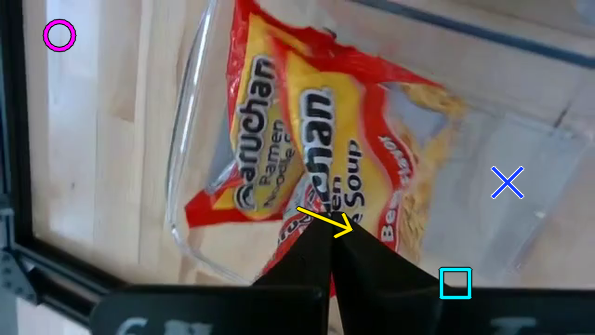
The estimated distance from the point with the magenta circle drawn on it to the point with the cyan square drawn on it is 0.427m.
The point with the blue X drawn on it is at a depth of 0.206m.
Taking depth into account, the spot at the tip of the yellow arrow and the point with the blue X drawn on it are 0.174m apart.
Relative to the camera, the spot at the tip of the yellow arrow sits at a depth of 0.088m.
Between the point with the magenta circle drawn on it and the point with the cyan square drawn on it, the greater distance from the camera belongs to the point with the magenta circle drawn on it.
